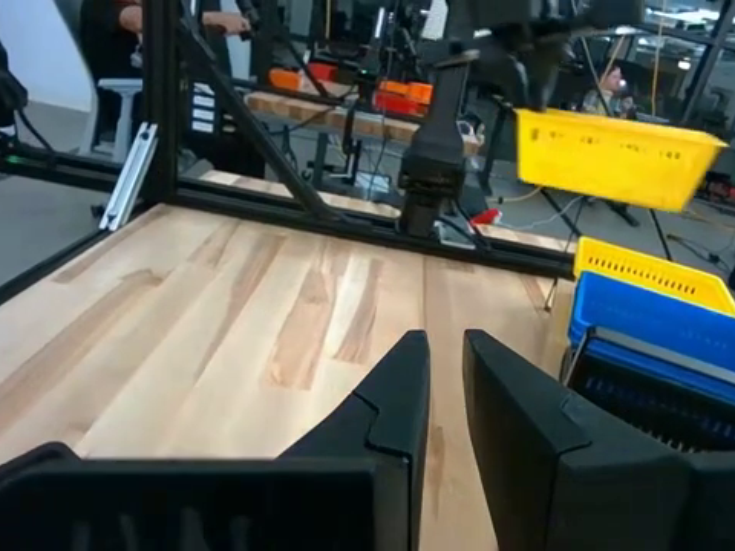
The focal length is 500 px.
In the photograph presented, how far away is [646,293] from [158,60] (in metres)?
0.597

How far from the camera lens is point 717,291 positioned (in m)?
0.480

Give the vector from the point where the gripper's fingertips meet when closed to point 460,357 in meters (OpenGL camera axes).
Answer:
(0.071, -0.061, -0.374)

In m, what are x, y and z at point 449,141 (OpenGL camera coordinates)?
(0.105, 0.171, -0.633)

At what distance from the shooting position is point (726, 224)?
4023mm

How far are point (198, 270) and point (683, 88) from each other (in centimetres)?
483.2

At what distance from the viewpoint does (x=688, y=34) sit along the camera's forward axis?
3.924m

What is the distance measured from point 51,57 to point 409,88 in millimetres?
3201

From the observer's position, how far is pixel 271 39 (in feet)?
6.169

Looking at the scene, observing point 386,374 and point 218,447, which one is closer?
point 386,374

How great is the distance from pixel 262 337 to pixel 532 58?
333 mm

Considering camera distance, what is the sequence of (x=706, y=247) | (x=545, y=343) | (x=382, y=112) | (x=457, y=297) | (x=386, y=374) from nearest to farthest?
(x=386, y=374), (x=545, y=343), (x=457, y=297), (x=382, y=112), (x=706, y=247)

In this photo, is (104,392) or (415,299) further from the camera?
(415,299)

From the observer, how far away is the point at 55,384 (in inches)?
14.52

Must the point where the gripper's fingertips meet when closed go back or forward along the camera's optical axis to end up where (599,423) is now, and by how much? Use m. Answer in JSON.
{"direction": "back", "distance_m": 0.045}

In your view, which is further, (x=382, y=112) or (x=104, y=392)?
(x=382, y=112)

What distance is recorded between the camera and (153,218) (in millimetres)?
644

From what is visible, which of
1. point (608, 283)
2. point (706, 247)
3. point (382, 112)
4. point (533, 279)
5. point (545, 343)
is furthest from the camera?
point (706, 247)

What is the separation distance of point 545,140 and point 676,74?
15.349 ft

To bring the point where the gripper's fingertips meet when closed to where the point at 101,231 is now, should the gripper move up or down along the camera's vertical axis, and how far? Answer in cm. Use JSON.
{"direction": "up", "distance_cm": 6.7}

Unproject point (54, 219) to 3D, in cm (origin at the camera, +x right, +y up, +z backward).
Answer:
(-138.5, 24.8, -232.9)

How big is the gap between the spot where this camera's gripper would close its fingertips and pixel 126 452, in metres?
0.292

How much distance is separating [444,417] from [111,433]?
23.8 cm

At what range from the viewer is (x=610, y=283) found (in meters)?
0.403

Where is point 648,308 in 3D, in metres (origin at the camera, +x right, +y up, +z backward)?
(0.229, -0.027, -0.391)

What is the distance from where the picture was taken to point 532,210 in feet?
11.872

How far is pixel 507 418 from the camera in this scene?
0.239ft
